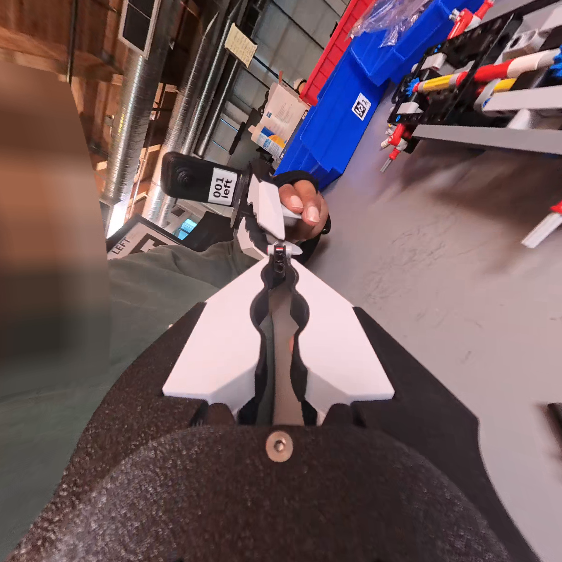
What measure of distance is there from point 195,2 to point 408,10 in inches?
236.67

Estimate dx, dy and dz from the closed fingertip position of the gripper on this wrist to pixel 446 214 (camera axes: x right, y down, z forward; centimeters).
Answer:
(12.2, -3.5, 2.1)

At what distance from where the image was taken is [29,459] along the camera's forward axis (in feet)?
0.581

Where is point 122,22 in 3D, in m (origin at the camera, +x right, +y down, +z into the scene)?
(-1.684, -2.755, 2.509)

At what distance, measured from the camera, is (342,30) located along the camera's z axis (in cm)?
60.5

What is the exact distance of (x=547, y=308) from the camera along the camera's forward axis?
10.0 cm

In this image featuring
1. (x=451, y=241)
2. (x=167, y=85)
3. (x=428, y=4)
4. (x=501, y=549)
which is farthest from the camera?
(x=167, y=85)

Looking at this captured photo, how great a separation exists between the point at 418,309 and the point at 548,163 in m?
0.103

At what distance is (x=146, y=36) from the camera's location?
2.580 m

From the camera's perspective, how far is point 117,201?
12.347 ft

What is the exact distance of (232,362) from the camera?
72 millimetres

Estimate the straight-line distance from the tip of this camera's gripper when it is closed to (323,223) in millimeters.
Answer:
138

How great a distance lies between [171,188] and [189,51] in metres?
6.480

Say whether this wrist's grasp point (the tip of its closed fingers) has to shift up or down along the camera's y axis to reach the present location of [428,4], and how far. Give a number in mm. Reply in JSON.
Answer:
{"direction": "up", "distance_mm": 351}

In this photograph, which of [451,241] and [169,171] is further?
[169,171]

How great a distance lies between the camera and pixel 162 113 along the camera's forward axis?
4.971 meters

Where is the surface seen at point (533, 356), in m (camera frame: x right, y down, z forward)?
(0.103, 0.031, 0.097)

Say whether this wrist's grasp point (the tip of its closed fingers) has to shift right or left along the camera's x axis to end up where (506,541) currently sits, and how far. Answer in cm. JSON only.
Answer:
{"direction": "right", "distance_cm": 3.9}

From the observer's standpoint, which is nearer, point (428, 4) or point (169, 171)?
point (169, 171)

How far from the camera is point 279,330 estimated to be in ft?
1.131

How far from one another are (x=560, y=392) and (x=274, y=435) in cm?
10.8

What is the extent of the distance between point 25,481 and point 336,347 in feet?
0.832

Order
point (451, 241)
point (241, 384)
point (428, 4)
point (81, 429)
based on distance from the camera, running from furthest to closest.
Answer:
point (428, 4)
point (81, 429)
point (451, 241)
point (241, 384)

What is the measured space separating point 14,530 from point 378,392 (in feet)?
0.848

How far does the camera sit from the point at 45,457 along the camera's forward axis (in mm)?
181

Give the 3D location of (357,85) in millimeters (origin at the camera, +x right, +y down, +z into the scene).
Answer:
(142, -363, 437)
